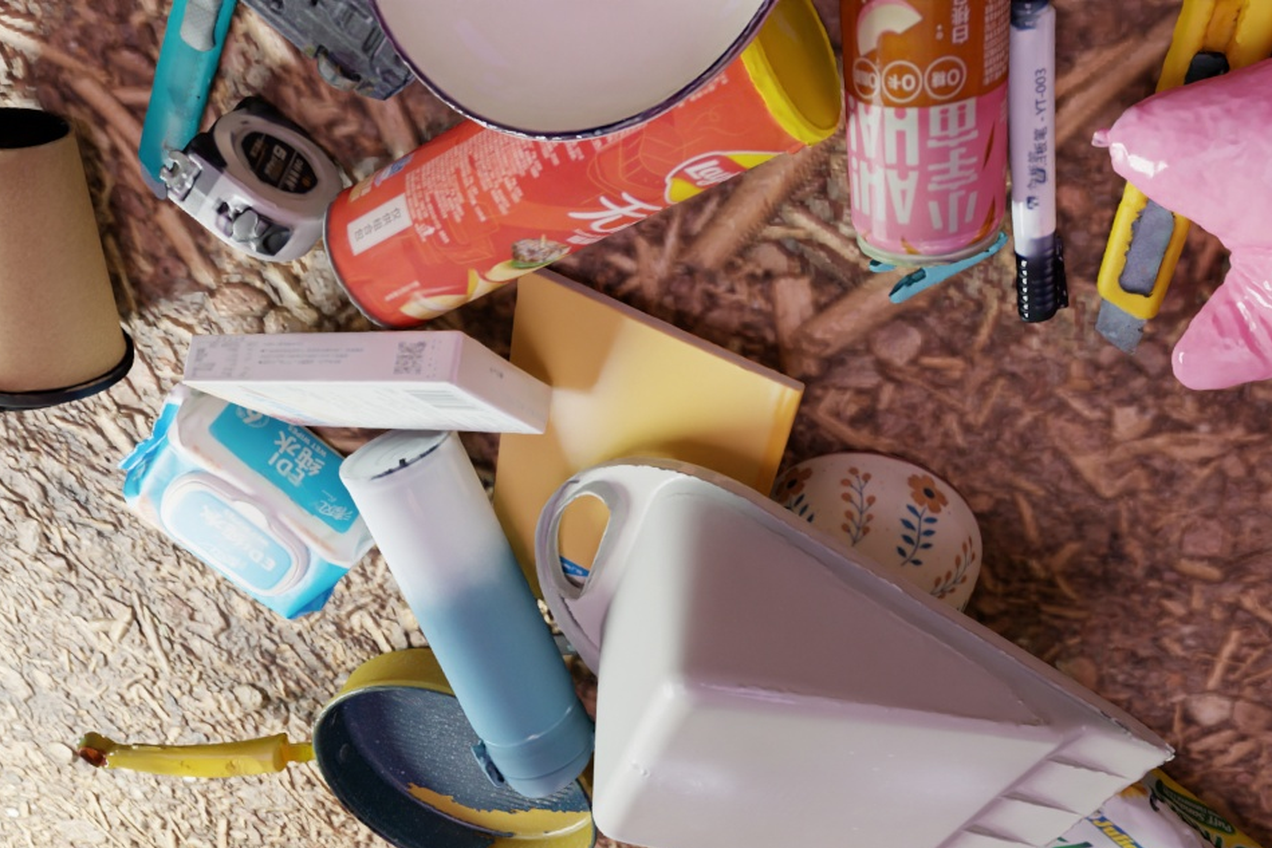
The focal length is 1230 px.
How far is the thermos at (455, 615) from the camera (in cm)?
66.6
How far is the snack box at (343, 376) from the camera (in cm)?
58.6
